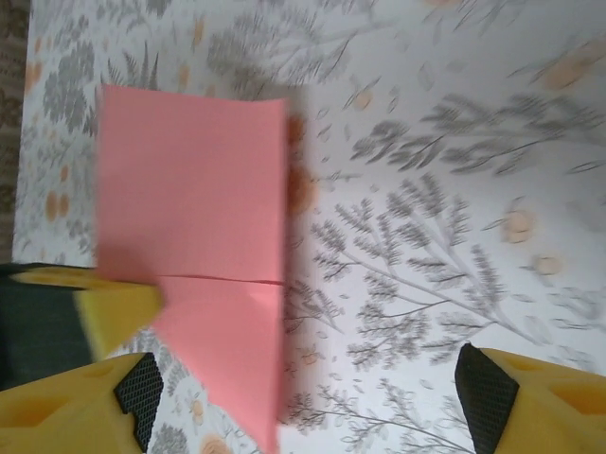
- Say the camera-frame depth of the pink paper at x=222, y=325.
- 0.206m
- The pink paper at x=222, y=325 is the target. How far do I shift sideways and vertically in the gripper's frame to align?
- Left: 0.047m, down: 0.065m
